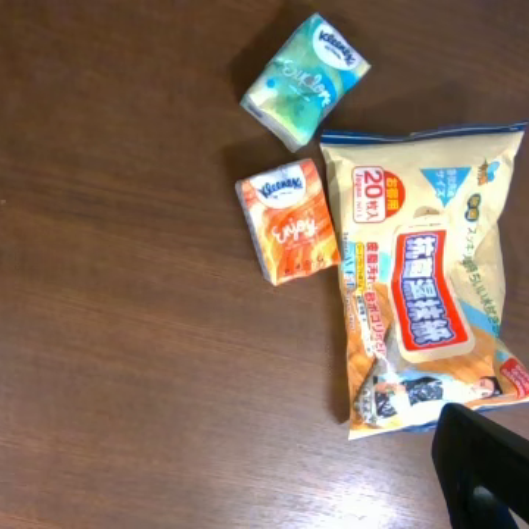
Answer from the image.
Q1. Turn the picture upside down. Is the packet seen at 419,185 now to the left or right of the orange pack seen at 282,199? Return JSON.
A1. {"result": "left"}

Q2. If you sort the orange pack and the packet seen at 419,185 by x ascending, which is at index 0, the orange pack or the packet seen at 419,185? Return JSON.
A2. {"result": "the orange pack"}

